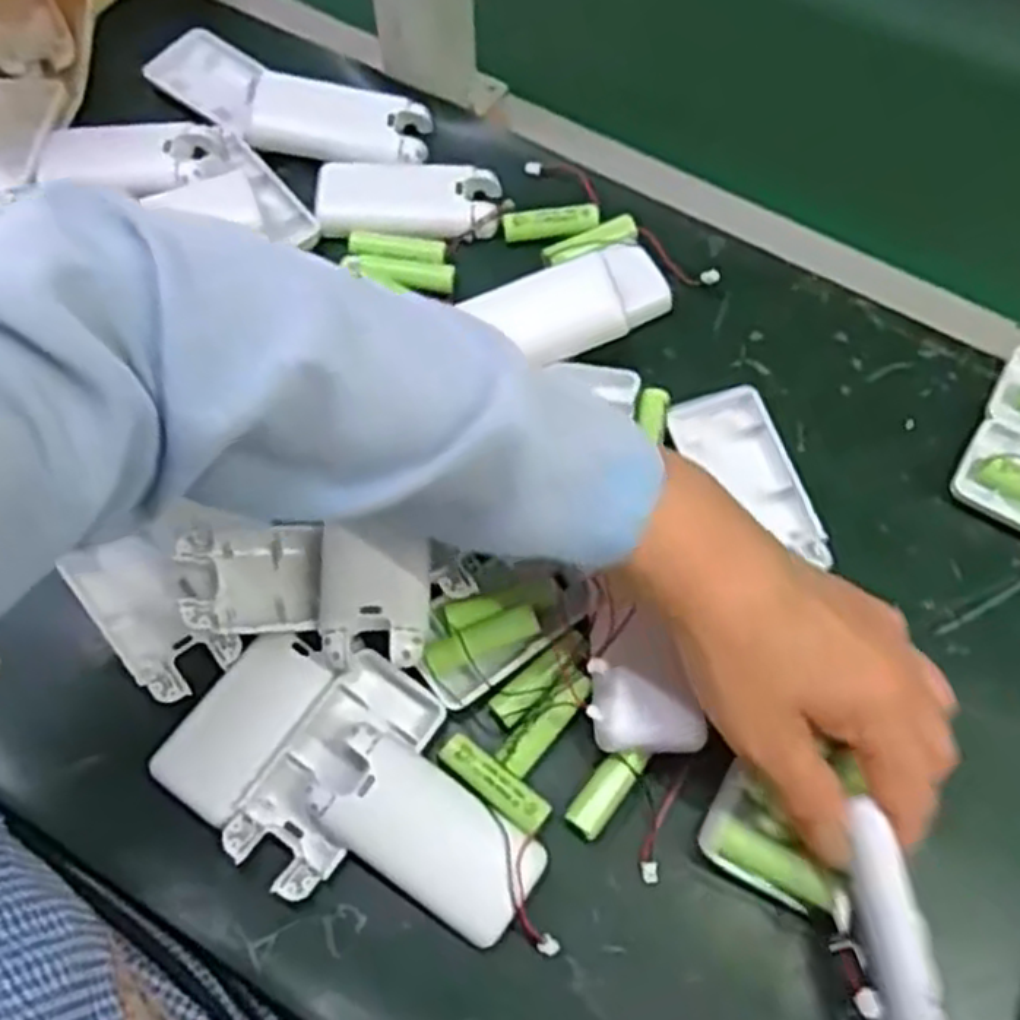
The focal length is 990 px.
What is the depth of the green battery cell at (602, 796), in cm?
40.1
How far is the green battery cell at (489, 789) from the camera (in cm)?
40.3
